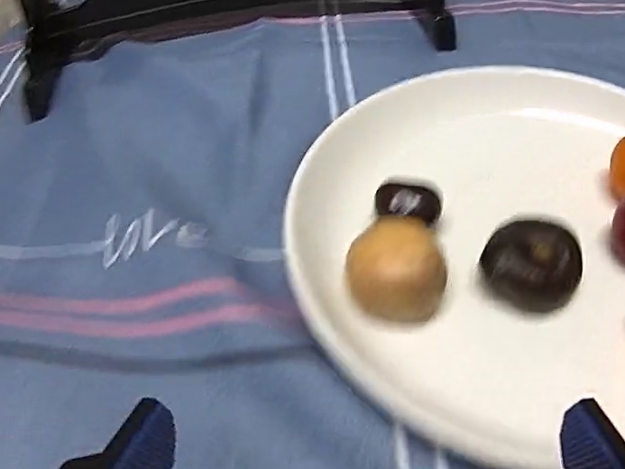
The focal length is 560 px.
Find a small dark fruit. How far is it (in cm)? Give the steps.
Position in the image: (406, 203)
Opposite edges: (374, 195), (441, 208)
Size in the image = sqrt((441 - 374)^2 + (208 - 195)^2) = 68 px
Physical size ≈ 3.1 cm
Distance from the camera = focal length * physical size / size in the image = 560 * 3.1 / 68 = 25.5 cm
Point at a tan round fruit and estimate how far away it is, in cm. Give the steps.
Position in the image: (396, 275)
Opposite edges: (391, 323), (400, 217)
Size in the image = sqrt((400 - 391)^2 + (323 - 217)^2) = 106 px
Physical size ≈ 4.4 cm
Distance from the camera = focal length * physical size / size in the image = 560 * 4.4 / 106 = 23.2 cm
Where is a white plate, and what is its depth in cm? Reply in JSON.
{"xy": [491, 402], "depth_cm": 20.8}
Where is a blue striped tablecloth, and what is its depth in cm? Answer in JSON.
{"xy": [95, 312], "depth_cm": 24.3}
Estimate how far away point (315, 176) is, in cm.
26.4
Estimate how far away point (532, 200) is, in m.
0.283
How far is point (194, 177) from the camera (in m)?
0.306
